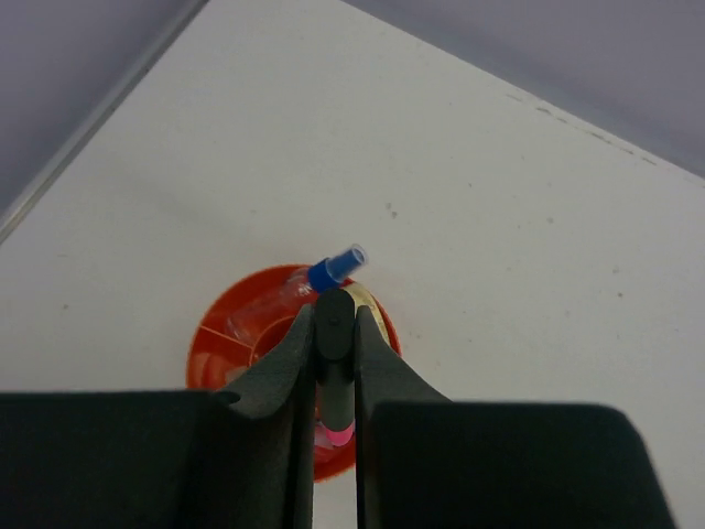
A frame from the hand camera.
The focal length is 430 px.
Q: How far back from the lens is the pink highlighter @ 334,328?
(A) 0.122 m
(B) 0.048 m
(C) 0.076 m
(D) 0.030 m
A: A
Q: I'd like the distance from the camera to the surface at 647,205.
(A) 2.386 m
(B) 0.233 m
(C) 0.506 m
(D) 1.099 m
A: C
Q: the depth at the surface at 349,120?
(A) 0.987 m
(B) 0.479 m
A: B
